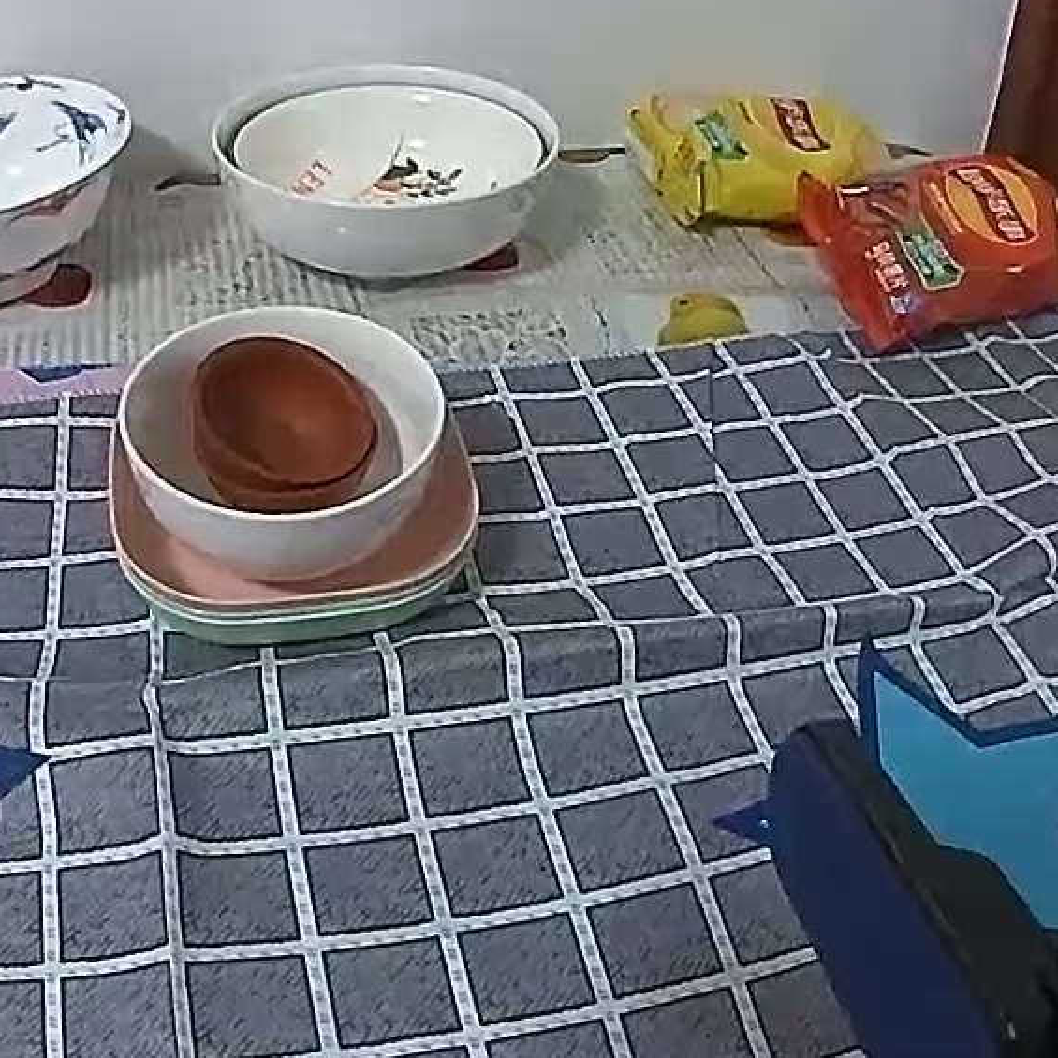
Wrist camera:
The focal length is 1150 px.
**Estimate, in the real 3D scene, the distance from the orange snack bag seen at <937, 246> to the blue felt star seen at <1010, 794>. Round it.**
33 centimeters.

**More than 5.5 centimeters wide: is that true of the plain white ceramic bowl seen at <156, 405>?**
Yes.

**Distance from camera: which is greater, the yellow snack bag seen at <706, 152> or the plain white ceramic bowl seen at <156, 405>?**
The yellow snack bag.

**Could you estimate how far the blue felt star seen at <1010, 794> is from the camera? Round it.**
37 centimeters.

